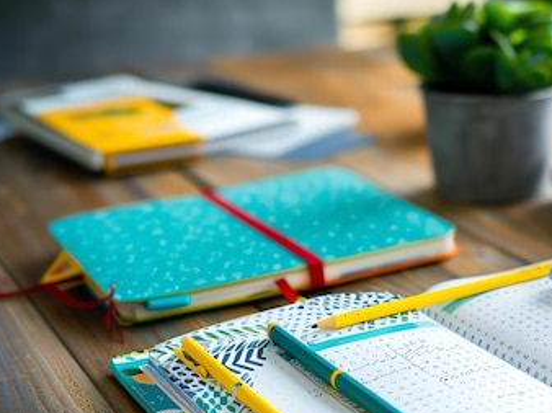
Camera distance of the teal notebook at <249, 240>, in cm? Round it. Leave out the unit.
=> 83
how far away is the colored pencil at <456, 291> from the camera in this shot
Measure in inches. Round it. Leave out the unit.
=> 29
